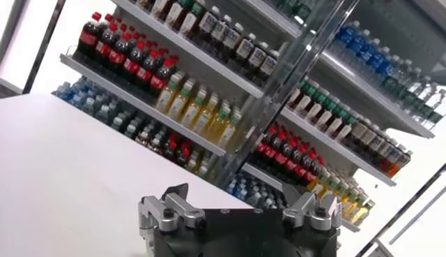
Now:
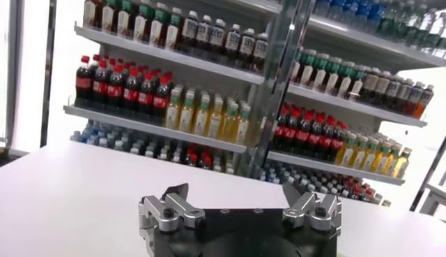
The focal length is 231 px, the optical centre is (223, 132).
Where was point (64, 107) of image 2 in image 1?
[61, 55]
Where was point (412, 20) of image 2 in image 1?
[414, 87]
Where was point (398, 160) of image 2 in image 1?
[360, 209]
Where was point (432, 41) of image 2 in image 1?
[425, 112]
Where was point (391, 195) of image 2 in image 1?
[343, 239]
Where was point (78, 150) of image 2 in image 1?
[58, 106]
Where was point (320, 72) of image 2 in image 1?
[317, 105]
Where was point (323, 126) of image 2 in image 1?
[303, 156]
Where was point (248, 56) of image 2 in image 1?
[255, 67]
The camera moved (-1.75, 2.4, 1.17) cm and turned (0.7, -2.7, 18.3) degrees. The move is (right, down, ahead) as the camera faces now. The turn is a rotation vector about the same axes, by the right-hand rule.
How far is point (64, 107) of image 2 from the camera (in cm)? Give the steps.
In image 1: (61, 55)
Lens distortion: small
Corrected for the turn = (61, 55) rotated by (-0.7, 2.7, -18.3) degrees = (62, 112)
Disparity in y = 112 - 107 = 5 px, too small to triangulate
Depth ~ 106.9 cm
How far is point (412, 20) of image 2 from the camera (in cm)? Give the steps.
In image 1: (414, 87)
Lens distortion: small
Corrected for the turn = (414, 87) rotated by (-0.7, 2.7, -18.3) degrees = (407, 27)
Disparity in y = 27 - 20 = 7 px, too small to triangulate
Depth ~ 120.2 cm
